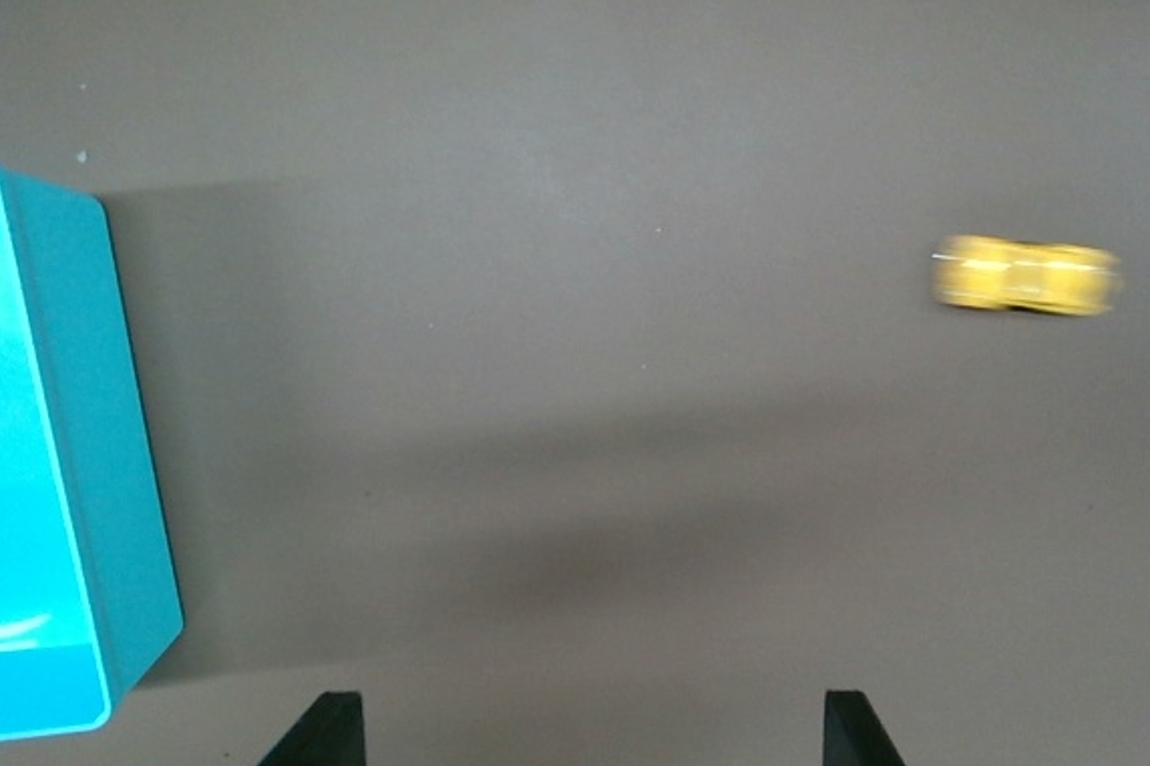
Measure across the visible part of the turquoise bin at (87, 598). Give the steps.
Physical size ≈ 32.1 cm
Opposite edges: (89, 198), (89, 728)
Size in the image = 728 - 198 = 530 px
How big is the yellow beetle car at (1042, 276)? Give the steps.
Physical size ≈ 13.6 cm
Opposite edges: (934, 269), (1119, 282)
Size in the image = sqrt((1119 - 934)^2 + (282 - 269)^2) = 185 px
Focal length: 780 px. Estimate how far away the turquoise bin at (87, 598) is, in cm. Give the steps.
Distance from the camera = focal length * physical size / size in the image = 780 * 32.1 / 530 = 47.2 cm
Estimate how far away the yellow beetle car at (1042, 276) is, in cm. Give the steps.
Distance from the camera = focal length * physical size / size in the image = 780 * 13.6 / 185 = 57.3 cm
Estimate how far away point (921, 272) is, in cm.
53.6
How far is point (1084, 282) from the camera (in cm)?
53.9
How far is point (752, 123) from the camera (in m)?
0.510
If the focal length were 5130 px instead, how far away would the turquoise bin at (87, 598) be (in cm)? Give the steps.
Distance from the camera = focal length * physical size / size in the image = 5130 * 32.1 / 530 = 310.7 cm
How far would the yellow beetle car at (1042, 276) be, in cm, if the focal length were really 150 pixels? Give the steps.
Distance from the camera = focal length * physical size / size in the image = 150 * 13.6 / 185 = 11.0 cm
